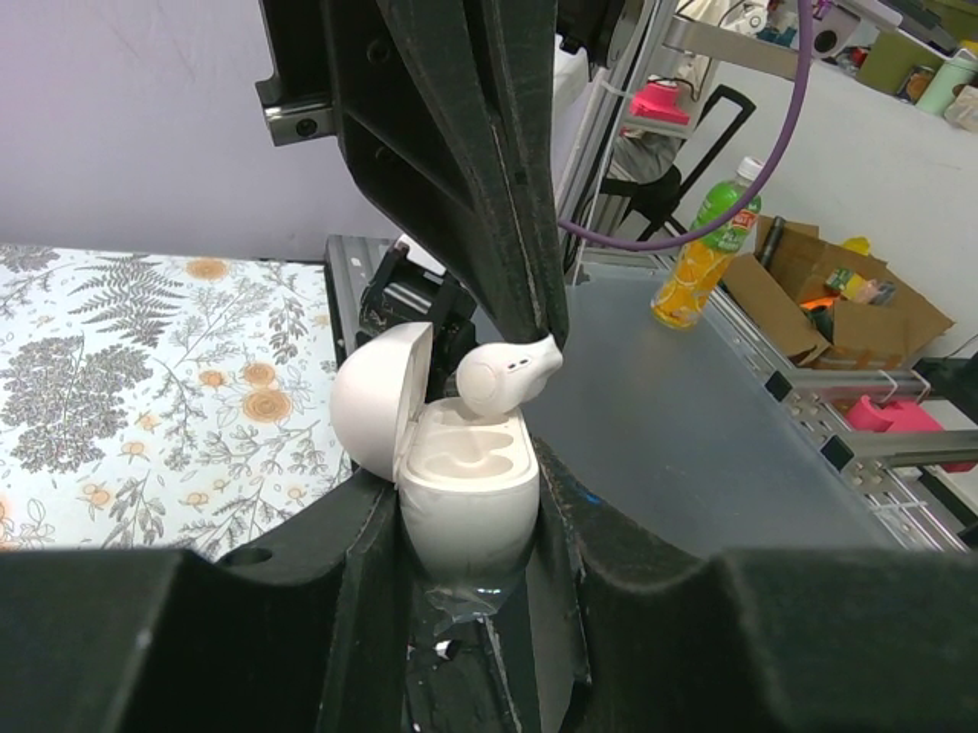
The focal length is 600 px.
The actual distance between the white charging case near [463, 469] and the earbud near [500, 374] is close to 3cm.
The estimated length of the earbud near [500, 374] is 2cm.
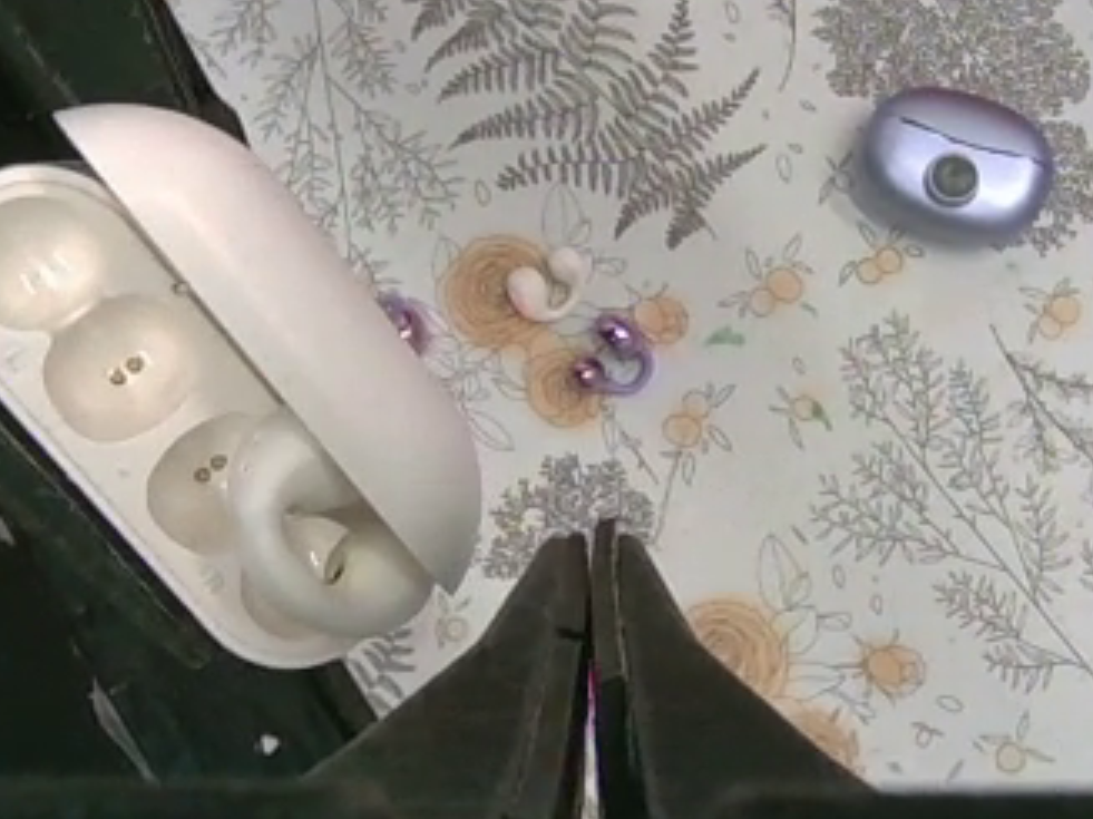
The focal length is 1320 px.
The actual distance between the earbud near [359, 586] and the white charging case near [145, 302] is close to 4cm.
